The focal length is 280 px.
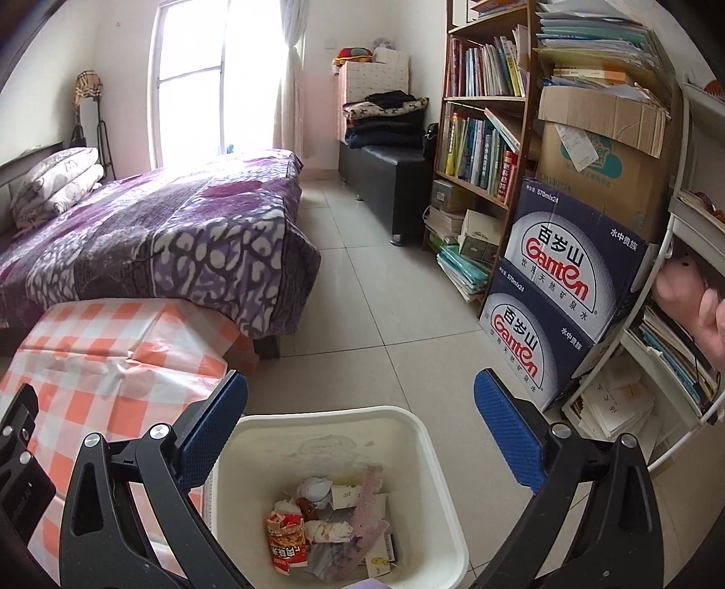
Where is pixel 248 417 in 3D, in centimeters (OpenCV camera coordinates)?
(-12.5, 13.3, 26.8)

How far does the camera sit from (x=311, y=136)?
2116mm

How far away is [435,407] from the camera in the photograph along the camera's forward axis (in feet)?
1.941

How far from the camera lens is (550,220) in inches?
20.25

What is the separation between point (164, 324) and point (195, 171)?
3.433 feet

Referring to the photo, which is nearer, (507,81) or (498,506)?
(498,506)

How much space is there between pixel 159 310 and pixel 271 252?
0.801 ft

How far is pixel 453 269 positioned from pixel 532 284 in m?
0.319

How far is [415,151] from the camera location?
127.7 cm

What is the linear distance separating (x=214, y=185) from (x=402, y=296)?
2.400 feet

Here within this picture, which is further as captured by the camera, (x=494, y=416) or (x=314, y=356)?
(x=314, y=356)

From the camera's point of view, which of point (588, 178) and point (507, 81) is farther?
point (507, 81)

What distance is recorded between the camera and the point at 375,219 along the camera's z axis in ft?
5.081

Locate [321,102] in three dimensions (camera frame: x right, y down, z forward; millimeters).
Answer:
(-348, -1655, 1957)

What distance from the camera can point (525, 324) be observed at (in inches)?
24.38

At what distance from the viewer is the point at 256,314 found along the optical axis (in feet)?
1.604

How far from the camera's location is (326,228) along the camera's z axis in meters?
1.402

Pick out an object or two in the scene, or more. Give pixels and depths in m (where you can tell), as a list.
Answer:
- trash (326, 521)
- bin (447, 499): 0.205 m
